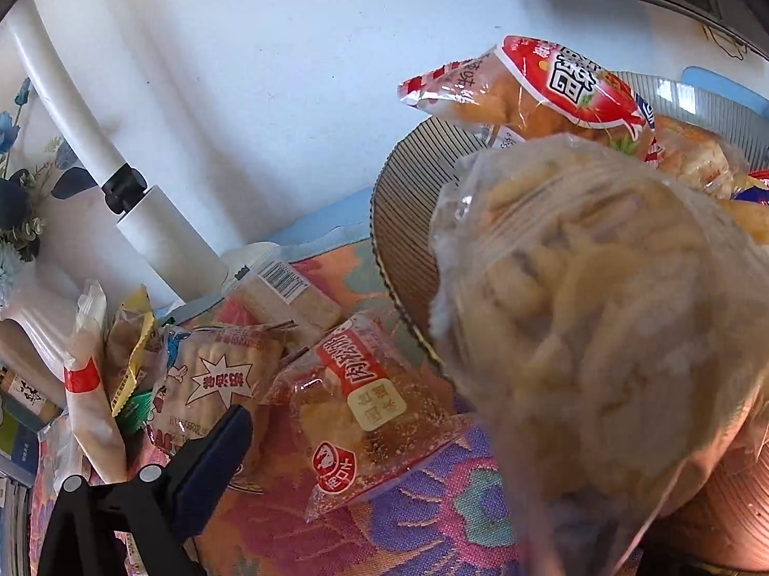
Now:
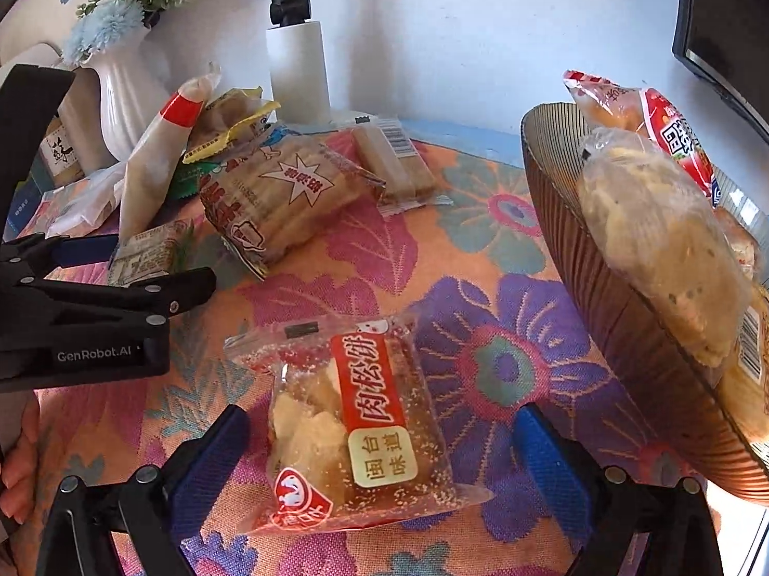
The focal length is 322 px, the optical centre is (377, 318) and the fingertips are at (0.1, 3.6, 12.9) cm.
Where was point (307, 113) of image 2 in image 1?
[201, 282]
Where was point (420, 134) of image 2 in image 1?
[307, 247]
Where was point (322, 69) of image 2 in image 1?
[189, 229]
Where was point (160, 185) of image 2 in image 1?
[112, 438]
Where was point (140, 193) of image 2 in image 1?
[101, 452]
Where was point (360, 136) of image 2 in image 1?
[245, 300]
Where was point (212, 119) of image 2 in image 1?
[113, 356]
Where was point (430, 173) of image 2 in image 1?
[330, 301]
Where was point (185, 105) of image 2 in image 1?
[78, 376]
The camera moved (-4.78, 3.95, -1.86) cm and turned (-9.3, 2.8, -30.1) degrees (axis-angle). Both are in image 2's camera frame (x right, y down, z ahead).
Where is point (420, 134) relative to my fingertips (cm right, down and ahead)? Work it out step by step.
Same point in image 1: (307, 247)
Lens distortion: too large to triangulate
Depth ≈ 20.6 cm
Right of the camera ≈ 3.2 cm
Down from the camera ≈ -13.4 cm
From the fingertips = (right, down, depth) - fingertips = (3.2, -13.4, 20.6) - (0.1, 3.6, 12.9) = (3.1, -17.0, 7.7) cm
Between the fingers? no
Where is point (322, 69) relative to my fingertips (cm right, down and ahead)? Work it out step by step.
Same point in image 1: (189, 229)
Lens distortion: too large to triangulate
Depth ≈ 20.3 cm
Right of the camera ≈ -4.5 cm
Down from the camera ≈ -20.5 cm
From the fingertips = (right, down, depth) - fingertips = (-4.5, -20.5, 20.3) - (0.1, 3.6, 12.9) = (-4.6, -24.1, 7.4) cm
Between the fingers? no
